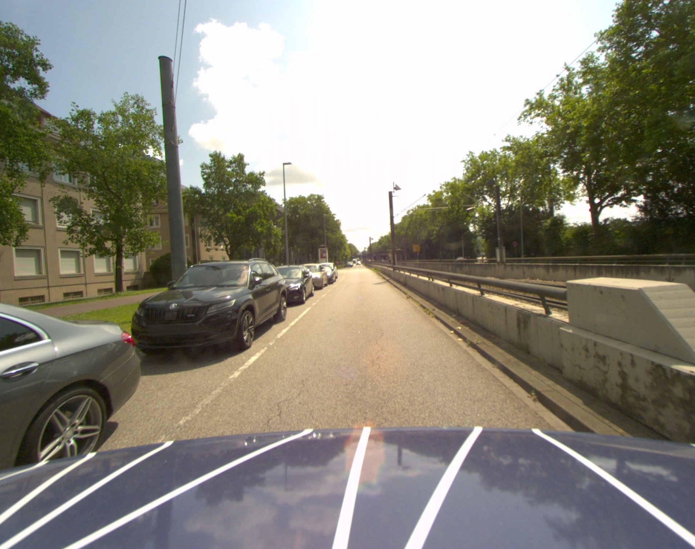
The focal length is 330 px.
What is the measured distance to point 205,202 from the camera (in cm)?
4085

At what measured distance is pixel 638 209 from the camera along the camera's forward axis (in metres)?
22.6

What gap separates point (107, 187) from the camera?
2722 centimetres

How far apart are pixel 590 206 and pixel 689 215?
7965 mm

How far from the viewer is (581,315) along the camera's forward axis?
314 cm

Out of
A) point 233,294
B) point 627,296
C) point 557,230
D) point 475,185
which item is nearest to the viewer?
point 233,294

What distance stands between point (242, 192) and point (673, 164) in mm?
41559

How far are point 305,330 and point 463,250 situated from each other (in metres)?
62.2

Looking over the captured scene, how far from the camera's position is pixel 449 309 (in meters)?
8.31

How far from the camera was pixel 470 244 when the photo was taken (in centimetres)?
6457

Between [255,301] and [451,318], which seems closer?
[255,301]

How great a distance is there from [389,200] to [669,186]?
1897 centimetres

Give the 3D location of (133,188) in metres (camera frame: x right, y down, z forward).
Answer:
(-13.99, -5.63, 22.40)

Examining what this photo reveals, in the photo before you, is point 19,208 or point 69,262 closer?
point 19,208

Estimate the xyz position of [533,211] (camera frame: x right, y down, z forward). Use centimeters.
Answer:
(2479, -833, 4198)

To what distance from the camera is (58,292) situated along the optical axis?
86.1 ft

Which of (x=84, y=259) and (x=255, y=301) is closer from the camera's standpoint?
(x=255, y=301)

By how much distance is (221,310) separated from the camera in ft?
18.6

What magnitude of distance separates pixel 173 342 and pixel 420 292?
9236 mm

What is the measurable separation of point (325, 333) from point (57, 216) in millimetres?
23473

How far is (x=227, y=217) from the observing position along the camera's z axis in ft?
126

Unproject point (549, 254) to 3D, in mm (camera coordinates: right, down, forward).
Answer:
(22364, -2250, 34978)

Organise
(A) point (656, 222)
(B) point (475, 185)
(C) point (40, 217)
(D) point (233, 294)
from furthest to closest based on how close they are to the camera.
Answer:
(B) point (475, 185) → (C) point (40, 217) → (A) point (656, 222) → (D) point (233, 294)
